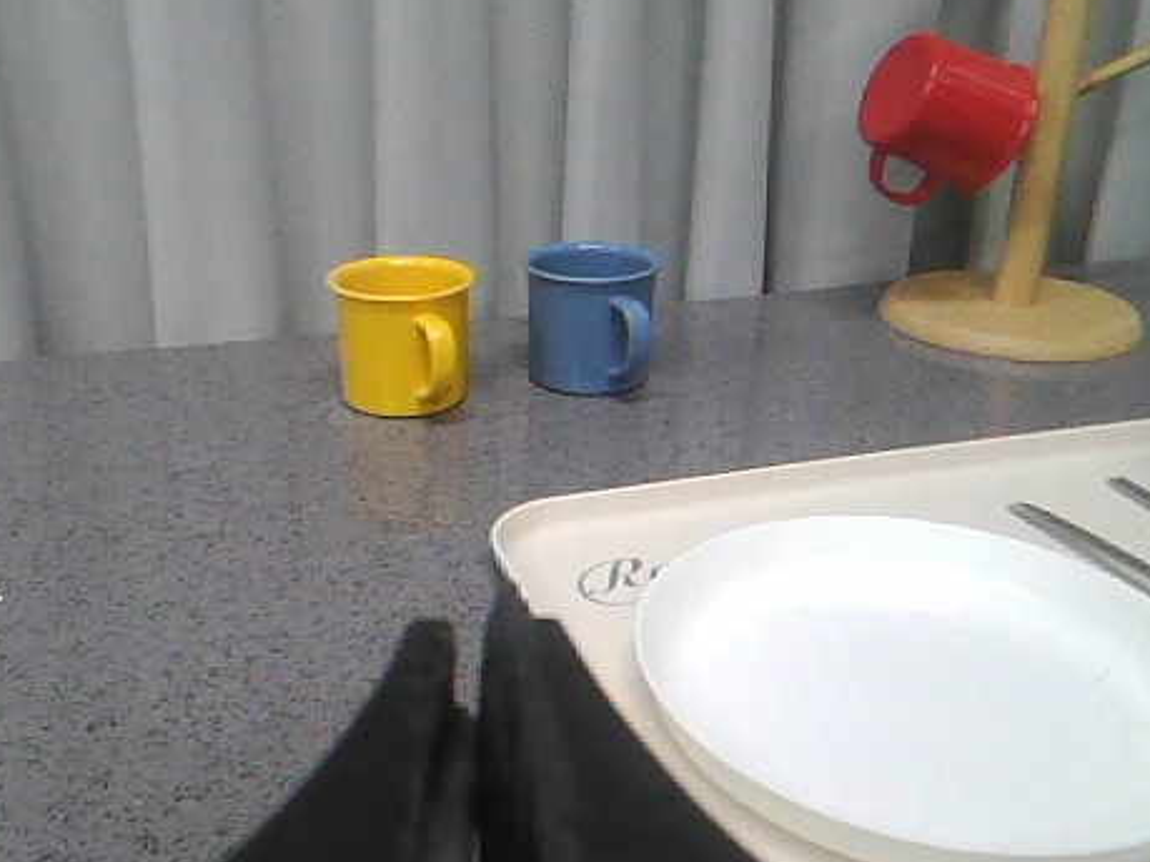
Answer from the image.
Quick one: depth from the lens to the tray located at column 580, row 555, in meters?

The camera is 0.502 m from the tray located at column 580, row 555.

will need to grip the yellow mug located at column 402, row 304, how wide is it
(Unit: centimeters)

roughly 6.7 cm

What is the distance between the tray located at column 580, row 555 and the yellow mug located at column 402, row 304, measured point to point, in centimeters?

~18.1 cm

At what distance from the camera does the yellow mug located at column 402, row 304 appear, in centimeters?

61.7 cm.

